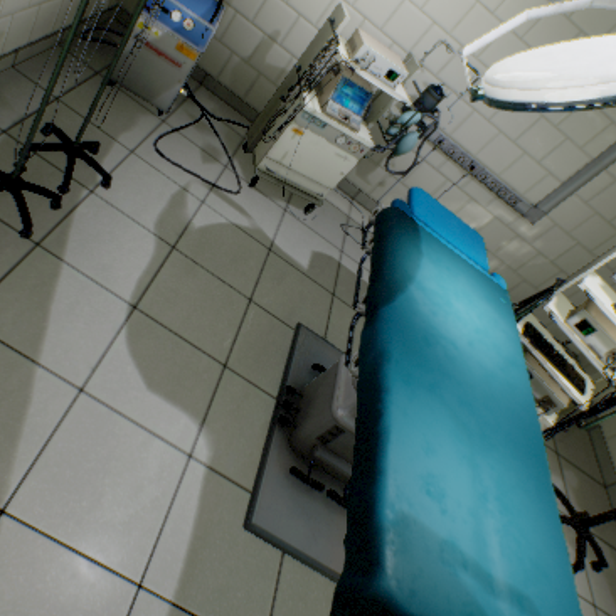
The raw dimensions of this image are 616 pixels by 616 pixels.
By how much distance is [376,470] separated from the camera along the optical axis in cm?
149

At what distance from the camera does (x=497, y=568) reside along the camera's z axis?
154cm

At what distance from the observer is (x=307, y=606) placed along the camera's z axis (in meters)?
2.13

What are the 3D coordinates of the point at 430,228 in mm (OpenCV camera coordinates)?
(584, -401, 2684)

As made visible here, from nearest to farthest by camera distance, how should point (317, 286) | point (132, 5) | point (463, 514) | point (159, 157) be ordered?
point (463, 514), point (159, 157), point (317, 286), point (132, 5)

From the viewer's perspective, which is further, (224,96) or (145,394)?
(224,96)

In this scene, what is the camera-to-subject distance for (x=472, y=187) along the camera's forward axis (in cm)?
423

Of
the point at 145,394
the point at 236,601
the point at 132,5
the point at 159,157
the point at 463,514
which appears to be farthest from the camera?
the point at 132,5

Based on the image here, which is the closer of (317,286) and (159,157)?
(159,157)

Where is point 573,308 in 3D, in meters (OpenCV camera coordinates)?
(1.50, -0.01, 3.26)

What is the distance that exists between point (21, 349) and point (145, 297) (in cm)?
64

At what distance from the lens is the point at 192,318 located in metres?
2.57

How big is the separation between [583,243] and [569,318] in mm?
1683

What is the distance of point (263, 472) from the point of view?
2298mm

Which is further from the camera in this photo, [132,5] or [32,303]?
[132,5]

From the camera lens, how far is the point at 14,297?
2.04m

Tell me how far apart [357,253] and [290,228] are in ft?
2.02

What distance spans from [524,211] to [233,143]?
227 cm

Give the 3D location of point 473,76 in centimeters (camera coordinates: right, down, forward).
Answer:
(102, -145, 336)

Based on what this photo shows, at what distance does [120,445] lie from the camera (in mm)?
1993

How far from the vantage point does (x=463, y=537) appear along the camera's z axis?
4.97ft

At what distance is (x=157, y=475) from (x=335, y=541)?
32.2 inches

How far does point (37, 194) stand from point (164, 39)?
4.06 ft
